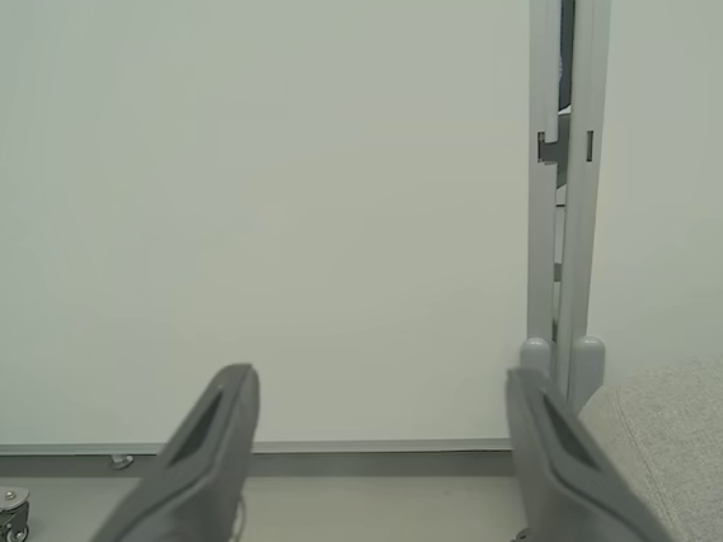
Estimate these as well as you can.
measured depth of the surface at (437, 159) (centimetres):
76.8
the surface at (482, 93)–the surface at (586, 265) distance (centimetres):
24.6
the surface at (586, 265) z-depth (centimetres):
78.0
